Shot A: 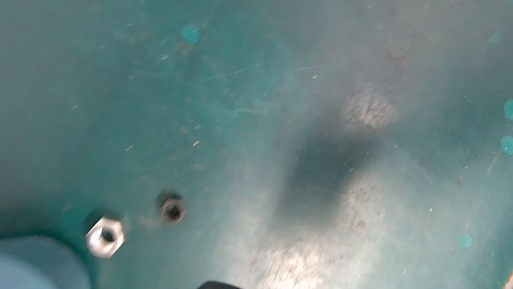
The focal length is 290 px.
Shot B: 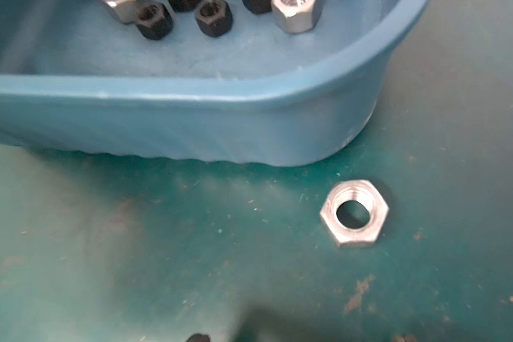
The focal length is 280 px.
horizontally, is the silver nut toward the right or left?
right

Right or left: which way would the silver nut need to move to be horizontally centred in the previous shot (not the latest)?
right

